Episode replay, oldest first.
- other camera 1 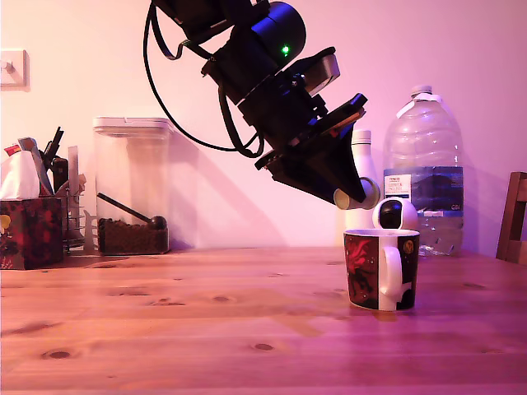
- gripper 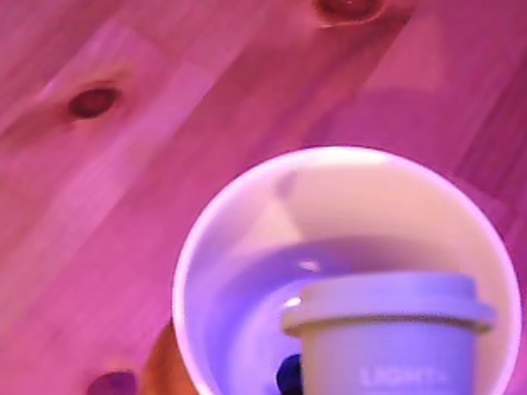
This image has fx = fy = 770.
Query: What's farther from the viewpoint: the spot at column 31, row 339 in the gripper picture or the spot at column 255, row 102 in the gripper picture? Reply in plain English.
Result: The spot at column 255, row 102 in the gripper picture, I'd say.
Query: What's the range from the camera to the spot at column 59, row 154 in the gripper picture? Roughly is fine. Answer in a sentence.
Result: Its depth is about 11 inches.
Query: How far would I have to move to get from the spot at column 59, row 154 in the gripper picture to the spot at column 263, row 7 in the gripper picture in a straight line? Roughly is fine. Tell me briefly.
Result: Roughly 4 inches.
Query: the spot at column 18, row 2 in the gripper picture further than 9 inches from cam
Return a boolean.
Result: True
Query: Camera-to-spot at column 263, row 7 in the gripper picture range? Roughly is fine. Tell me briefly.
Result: Roughly 12 inches from the viewpoint.
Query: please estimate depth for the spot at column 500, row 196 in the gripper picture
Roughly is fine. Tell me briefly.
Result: About 11 inches.
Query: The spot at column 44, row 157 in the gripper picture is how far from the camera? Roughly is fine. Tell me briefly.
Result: Close to 11 inches.
